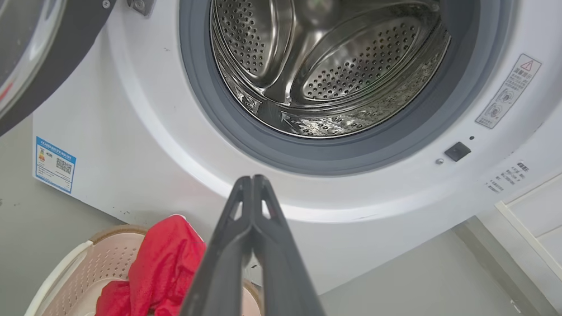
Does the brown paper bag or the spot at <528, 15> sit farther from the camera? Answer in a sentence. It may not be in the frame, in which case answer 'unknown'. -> unknown
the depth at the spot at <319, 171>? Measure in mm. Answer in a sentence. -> Along the camera's viewing axis, the spot at <319, 171> is 404 mm out.
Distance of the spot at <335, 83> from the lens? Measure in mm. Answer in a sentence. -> The spot at <335, 83> lies at roughly 730 mm from the camera.
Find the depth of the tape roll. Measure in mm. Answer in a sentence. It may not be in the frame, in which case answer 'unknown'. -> unknown
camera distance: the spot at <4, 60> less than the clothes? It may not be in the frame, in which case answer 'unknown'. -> yes
